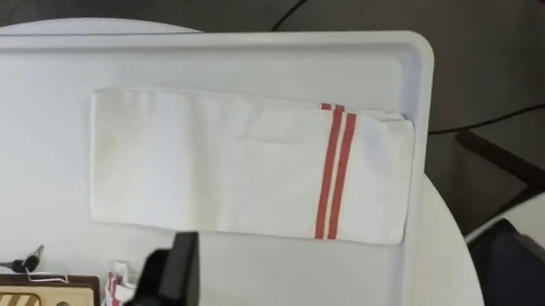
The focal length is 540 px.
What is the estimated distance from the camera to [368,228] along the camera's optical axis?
1.913ft

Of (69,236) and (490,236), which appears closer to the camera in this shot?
(69,236)

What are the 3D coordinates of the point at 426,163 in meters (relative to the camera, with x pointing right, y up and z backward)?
(0.391, -0.029, -1.395)

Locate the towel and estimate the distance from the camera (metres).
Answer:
(241, 166), 0.574 metres

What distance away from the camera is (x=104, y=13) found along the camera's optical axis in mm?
1250

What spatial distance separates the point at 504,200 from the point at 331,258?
3.219 feet

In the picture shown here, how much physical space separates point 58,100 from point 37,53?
49 millimetres

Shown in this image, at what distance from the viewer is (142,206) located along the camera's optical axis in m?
0.570

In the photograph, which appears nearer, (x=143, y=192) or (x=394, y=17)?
(x=143, y=192)

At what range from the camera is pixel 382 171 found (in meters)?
0.566

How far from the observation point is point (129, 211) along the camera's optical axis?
57.0 centimetres

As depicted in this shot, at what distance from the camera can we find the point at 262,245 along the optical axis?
1.957 feet

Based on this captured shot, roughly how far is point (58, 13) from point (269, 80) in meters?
0.878

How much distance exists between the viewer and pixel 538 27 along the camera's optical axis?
135.2cm

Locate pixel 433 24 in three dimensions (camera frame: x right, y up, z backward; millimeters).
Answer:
(378, 302, -1323)

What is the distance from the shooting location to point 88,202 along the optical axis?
1.852 ft

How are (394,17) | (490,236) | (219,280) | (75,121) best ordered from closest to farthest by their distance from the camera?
1. (75,121)
2. (219,280)
3. (490,236)
4. (394,17)

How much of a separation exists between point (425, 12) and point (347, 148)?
0.854 metres
